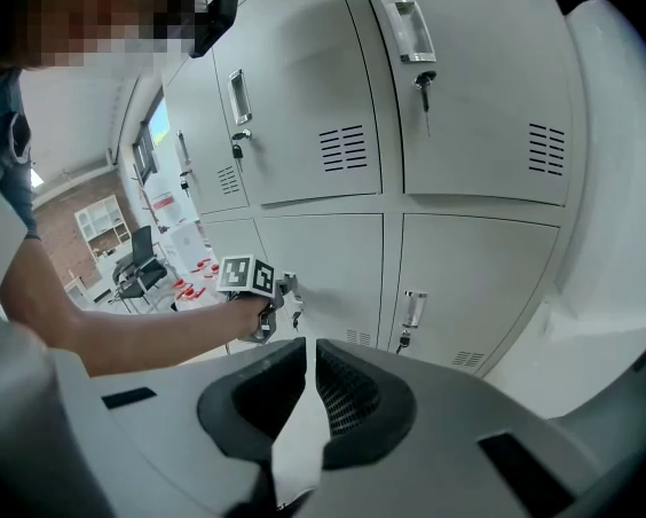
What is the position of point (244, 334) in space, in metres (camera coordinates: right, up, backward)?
(-0.132, -0.130, -0.267)

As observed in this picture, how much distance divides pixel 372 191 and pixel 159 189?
67.47 inches

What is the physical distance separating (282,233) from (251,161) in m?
0.167

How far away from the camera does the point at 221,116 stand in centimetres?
27.4

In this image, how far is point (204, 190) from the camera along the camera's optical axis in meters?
0.424

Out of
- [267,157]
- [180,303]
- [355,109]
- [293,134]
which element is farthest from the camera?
[180,303]

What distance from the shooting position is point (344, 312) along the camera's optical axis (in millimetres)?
423

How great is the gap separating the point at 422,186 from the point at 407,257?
0.397 feet

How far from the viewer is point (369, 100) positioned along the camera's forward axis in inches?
7.07

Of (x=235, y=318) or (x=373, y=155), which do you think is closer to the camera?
(x=373, y=155)

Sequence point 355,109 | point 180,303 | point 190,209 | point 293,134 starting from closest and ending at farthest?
1. point 355,109
2. point 293,134
3. point 180,303
4. point 190,209

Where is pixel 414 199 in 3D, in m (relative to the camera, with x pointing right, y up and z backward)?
(0.133, 0.085, -0.230)

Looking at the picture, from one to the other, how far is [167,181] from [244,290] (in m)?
1.632

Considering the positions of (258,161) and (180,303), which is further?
(180,303)

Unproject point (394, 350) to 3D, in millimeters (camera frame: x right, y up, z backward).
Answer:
(192, -243, -420)

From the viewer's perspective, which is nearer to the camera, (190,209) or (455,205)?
(455,205)

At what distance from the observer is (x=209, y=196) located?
42.7cm

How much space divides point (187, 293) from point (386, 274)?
3.816 ft

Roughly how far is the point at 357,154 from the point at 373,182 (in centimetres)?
4.9

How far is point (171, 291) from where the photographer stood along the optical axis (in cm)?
187.9

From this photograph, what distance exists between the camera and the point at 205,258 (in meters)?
1.457

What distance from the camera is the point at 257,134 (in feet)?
0.873

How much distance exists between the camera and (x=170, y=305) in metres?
1.661
